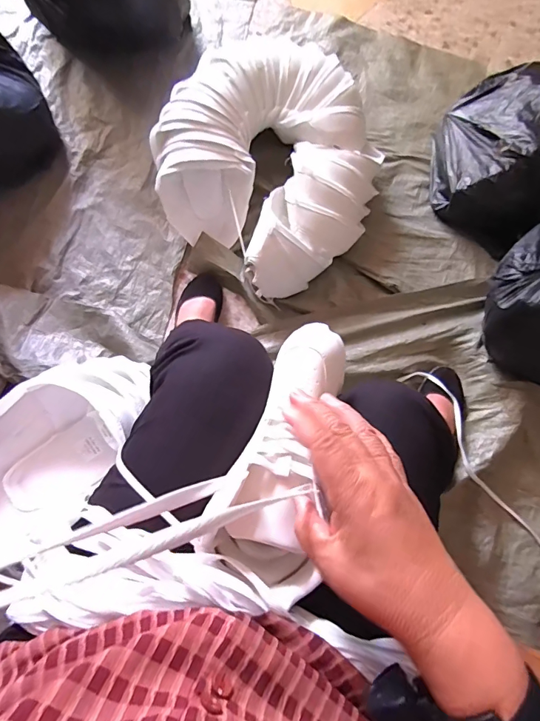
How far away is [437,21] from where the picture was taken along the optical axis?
1147 mm

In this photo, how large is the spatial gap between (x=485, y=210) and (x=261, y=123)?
515 mm

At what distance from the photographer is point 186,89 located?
34.28 inches

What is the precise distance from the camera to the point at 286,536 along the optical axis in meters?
0.323

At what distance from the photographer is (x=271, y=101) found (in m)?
0.888

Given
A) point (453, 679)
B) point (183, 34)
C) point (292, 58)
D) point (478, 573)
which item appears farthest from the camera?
point (183, 34)

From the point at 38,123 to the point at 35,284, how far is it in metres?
0.374

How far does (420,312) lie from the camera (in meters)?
0.898

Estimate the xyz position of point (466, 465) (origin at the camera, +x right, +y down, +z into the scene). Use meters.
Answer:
(0.367, 0.195, 0.782)

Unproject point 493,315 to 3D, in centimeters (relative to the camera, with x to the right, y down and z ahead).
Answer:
(39.2, -7.9, 73.6)

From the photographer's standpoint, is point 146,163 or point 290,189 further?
point 146,163

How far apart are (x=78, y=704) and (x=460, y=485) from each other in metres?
0.725

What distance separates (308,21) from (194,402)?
4.057 ft

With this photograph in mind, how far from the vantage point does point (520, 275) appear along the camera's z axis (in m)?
0.700

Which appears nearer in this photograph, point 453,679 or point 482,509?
point 453,679

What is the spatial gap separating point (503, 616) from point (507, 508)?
188mm

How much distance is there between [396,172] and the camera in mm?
1012

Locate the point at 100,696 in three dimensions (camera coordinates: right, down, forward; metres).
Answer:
(-0.089, 0.176, 0.220)

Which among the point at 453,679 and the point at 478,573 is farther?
the point at 478,573

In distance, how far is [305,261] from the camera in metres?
0.861

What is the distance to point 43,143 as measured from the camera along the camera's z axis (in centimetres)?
96.7

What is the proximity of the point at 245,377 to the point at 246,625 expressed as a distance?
0.193m

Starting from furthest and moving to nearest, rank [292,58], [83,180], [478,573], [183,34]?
[183,34], [83,180], [292,58], [478,573]
